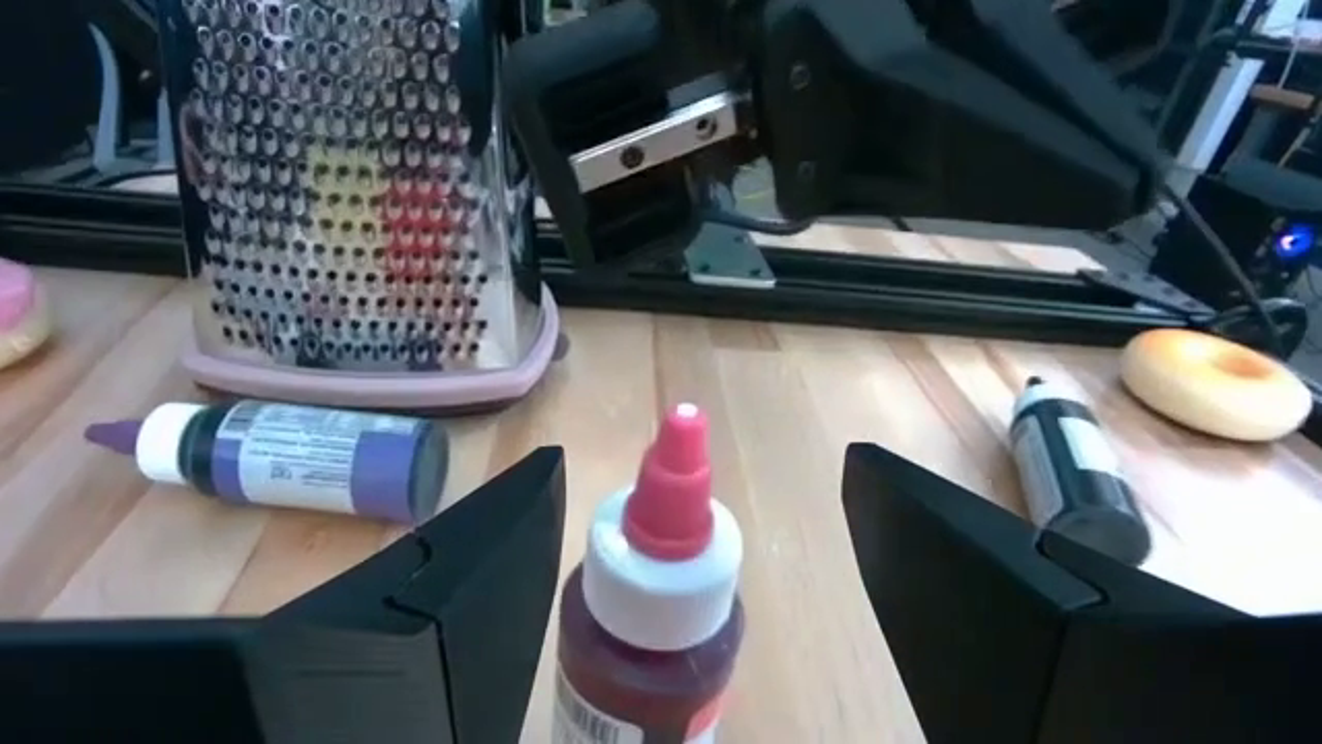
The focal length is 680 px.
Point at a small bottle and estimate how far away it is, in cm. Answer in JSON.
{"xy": [259, 453], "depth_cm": 22.0}
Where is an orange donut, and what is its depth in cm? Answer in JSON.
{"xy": [1201, 379], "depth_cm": 34.7}
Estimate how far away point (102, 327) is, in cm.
32.0
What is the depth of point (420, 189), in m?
0.248
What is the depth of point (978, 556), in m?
0.072
